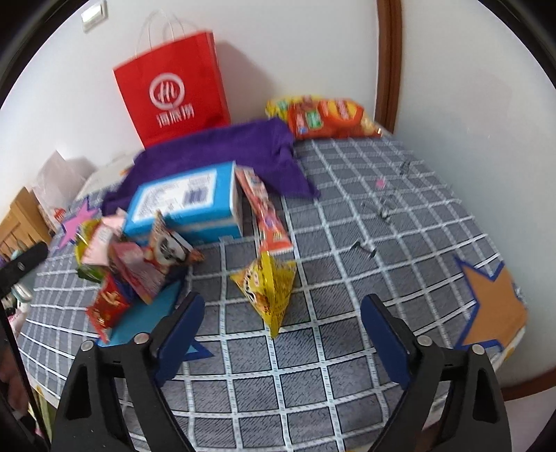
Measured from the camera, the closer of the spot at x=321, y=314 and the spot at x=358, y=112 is the spot at x=321, y=314.
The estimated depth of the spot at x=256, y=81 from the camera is 0.46 m.
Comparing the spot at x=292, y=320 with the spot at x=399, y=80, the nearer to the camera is the spot at x=292, y=320.
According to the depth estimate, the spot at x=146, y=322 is 0.19 m from the camera.
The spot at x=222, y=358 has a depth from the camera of 0.17 m.
